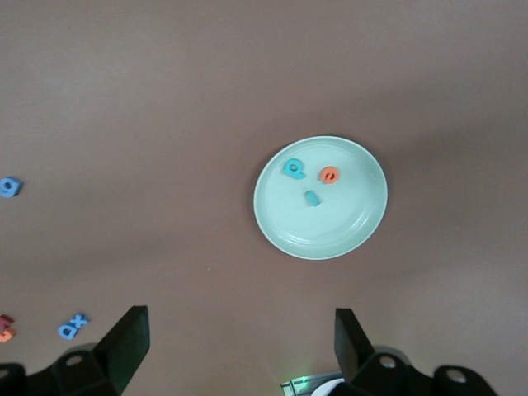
1. how far left-right is the blue plate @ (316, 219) relative to the hand
Round it. Spell it out.
Right nine centimetres.
2. please estimate depth for the blue plate
Round it. Spell it out.
Fifty-one centimetres.
